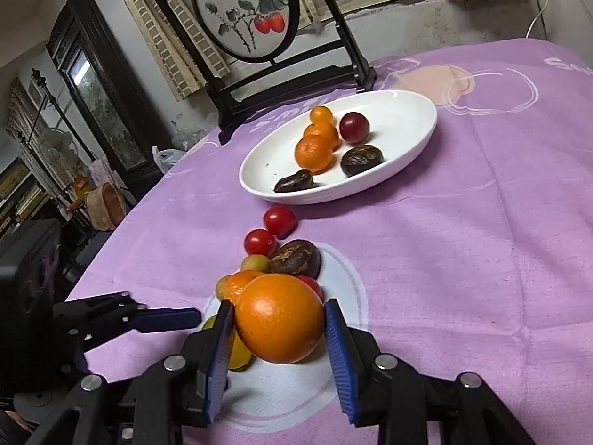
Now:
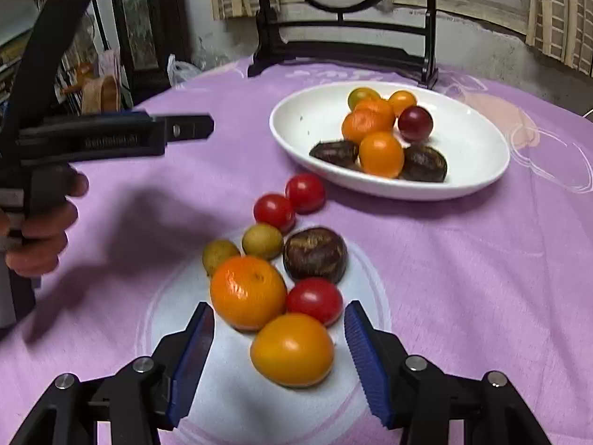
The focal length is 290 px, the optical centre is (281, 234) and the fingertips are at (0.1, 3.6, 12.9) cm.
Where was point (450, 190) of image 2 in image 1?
[389, 166]
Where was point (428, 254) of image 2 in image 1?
[385, 227]
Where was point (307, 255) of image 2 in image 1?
[285, 263]
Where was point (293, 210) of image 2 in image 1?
[273, 237]
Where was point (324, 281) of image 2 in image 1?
[303, 276]
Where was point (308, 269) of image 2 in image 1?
[288, 272]
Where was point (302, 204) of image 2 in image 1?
[279, 230]
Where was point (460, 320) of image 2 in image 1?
[422, 265]
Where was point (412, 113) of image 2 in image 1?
[348, 121]
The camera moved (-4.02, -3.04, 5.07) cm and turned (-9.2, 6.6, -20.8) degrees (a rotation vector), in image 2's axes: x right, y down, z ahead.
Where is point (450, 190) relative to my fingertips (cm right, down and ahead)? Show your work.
In image 1: (389, 166)
Lens distortion: too large to triangulate
Estimated depth ≈ 17.7 cm
Right of the camera ≈ 11.8 cm
Down from the camera ≈ -3.1 cm
Offset = (right, down, depth) − fingertips = (11.8, -3.1, 17.7) − (0.1, 3.6, 12.9) = (11.7, -6.7, 4.8) cm
Between the fingers? no
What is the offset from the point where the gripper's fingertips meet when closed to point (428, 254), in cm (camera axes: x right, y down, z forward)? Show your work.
In image 1: (385, 227)
Lens distortion: too large to triangulate
Estimated depth ≈ 18.3 cm
Right of the camera ≈ 10.3 cm
Down from the camera ≈ 1.4 cm
Offset = (right, down, depth) − fingertips = (10.3, 1.4, 18.3) − (0.1, 3.6, 12.9) = (10.2, -2.2, 5.4) cm
Between the fingers? no
